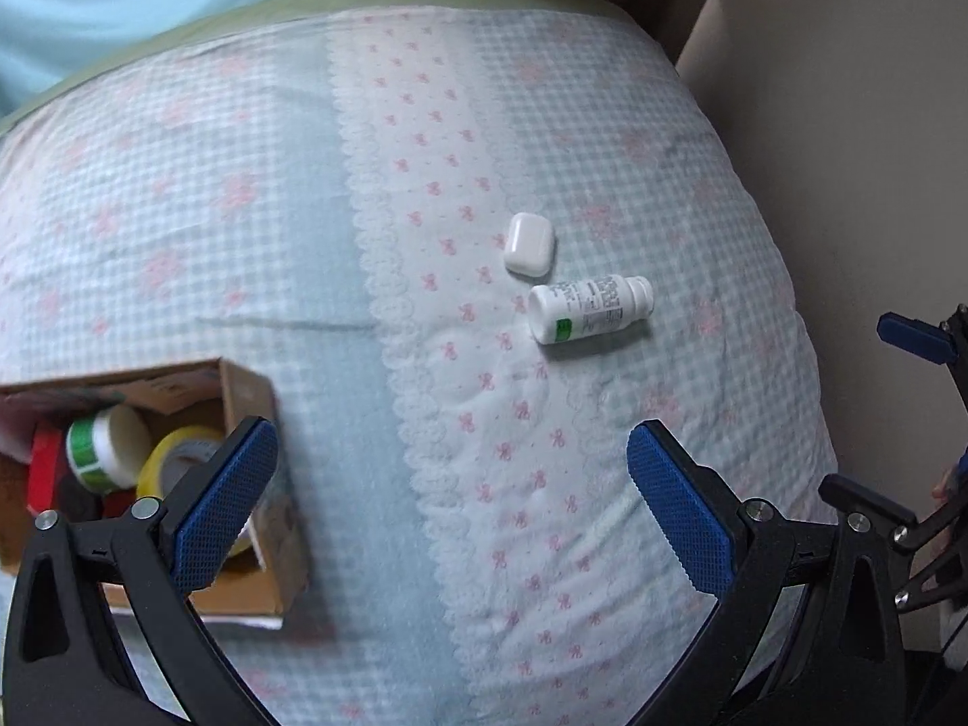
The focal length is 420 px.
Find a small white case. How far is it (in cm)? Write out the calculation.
Pixel: (530, 235)
Endpoints: (506, 240), (553, 250)
Apparent span = sqrt((553 - 506)**2 + (250 - 240)**2) = 48 px
Physical span ~ 4.3 cm
Distance from the camera = focal length * physical span / apparent span = 420 * 4.3 / 48 = 37.6 cm
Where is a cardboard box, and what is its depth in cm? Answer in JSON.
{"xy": [257, 586], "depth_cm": 20.6}
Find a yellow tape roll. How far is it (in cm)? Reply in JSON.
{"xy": [189, 445], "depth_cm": 23.6}
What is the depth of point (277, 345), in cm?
32.4
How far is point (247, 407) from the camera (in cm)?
24.4
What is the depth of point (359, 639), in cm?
25.6
